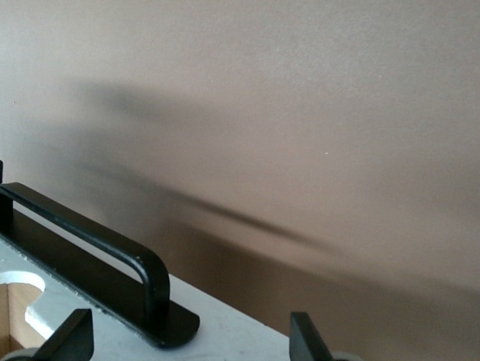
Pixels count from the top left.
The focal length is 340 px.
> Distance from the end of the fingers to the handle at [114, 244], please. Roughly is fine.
Approximately 2 inches.
